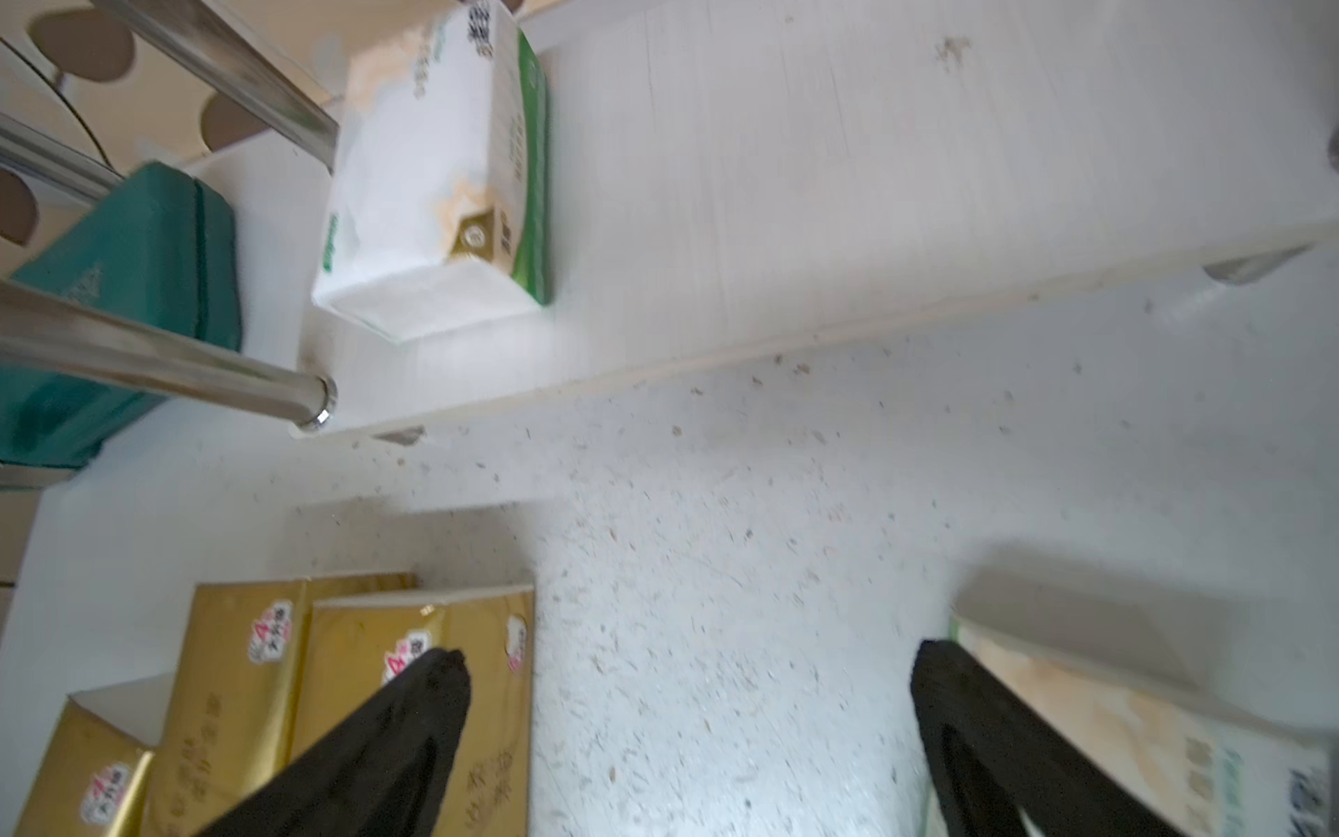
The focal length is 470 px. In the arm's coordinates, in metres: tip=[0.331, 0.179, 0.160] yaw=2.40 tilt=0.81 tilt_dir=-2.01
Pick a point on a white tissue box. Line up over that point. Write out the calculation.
White tissue box: pixel (434, 222)
Spot straight below the gripper: (771, 612)
Gap right in the image: about -0.117 m
Gap up in the image: about 0.148 m
Image right, in the arm's axes = (cos(yaw), sin(yaw)) = (cos(2.40), sin(2.40)) = (-0.737, 0.675)
Image up, in the arm's axes = (-sin(yaw), cos(yaw)) = (-0.675, -0.737)
Move = gap right * image right + gap up * image up = -0.117 * (-0.737, 0.675) + 0.148 * (-0.675, -0.737) = (-0.014, -0.188) m
Target = tip + move = (0.331, 0.179) + (-0.014, -0.188) = (0.317, -0.009) m
Length of the move = sqrt((-0.014)^2 + (-0.188)^2) = 0.189 m
Lined up before moving (within 0.02 m)? 0.189 >= 0.02, so no
